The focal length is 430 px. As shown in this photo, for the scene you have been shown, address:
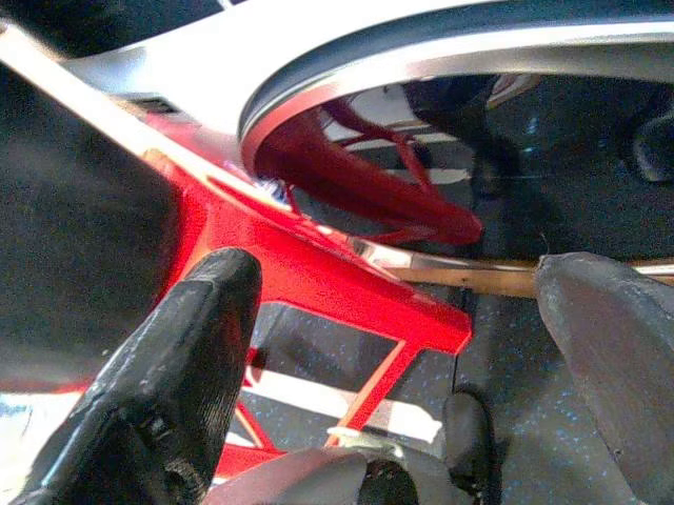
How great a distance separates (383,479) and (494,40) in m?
0.294

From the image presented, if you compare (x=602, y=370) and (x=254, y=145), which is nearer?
(x=602, y=370)

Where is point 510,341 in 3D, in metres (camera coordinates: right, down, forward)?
(0.257, 0.138, 0.633)

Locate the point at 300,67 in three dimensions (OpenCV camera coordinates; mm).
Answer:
(-19, -91, 211)

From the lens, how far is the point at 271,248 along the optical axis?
0.432m

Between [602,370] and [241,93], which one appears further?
[241,93]

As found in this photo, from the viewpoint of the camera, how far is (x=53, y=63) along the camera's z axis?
265mm

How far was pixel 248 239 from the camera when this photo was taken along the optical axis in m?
0.420

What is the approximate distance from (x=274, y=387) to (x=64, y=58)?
77.6 cm

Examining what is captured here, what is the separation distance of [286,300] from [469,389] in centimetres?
35.6

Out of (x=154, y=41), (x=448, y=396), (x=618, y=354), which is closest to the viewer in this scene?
(x=618, y=354)

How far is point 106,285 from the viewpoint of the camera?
0.343m

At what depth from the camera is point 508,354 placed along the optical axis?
630 mm

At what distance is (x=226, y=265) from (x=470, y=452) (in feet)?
1.930

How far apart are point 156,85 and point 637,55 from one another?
0.243 meters

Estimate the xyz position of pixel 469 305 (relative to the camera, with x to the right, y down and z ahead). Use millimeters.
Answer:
(211, 92, 685)

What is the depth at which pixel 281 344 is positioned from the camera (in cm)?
93.3

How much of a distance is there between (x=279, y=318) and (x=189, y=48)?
0.791m

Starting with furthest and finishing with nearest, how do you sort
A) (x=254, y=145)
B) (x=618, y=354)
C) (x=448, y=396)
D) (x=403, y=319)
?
(x=448, y=396) > (x=403, y=319) > (x=254, y=145) > (x=618, y=354)

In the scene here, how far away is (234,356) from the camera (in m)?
0.076

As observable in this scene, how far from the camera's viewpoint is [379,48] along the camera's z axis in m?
0.183

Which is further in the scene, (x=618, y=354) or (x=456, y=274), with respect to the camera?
(x=456, y=274)

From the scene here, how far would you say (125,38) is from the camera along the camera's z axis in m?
0.226
